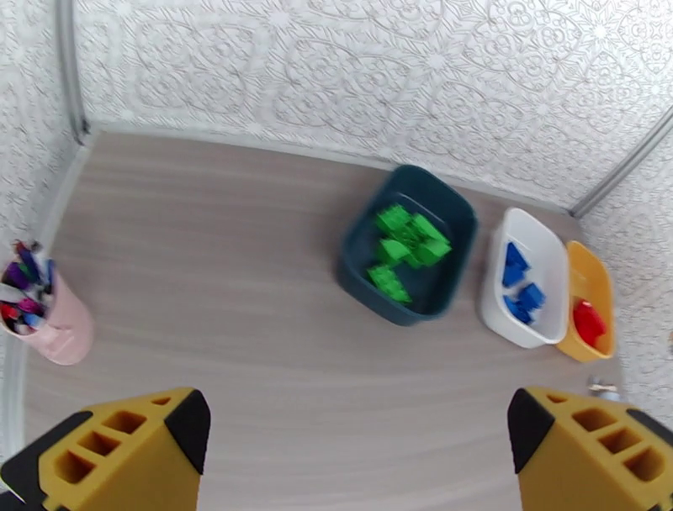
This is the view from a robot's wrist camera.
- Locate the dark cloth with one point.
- There isn't a dark cloth in this view.
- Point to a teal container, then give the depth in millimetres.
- (357, 281), 429 millimeters
